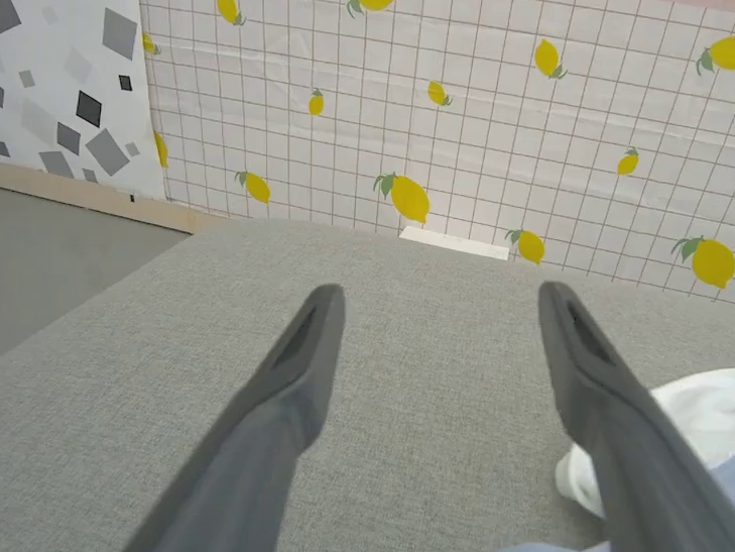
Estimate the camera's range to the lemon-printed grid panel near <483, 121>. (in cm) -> 87.1 centimetres from the camera.
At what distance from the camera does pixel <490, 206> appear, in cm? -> Roughly 94.2 centimetres from the viewpoint.
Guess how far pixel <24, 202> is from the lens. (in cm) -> Approximately 133.4 centimetres.
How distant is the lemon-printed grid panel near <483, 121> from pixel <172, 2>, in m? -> 0.636 metres
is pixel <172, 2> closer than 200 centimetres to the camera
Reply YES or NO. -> YES
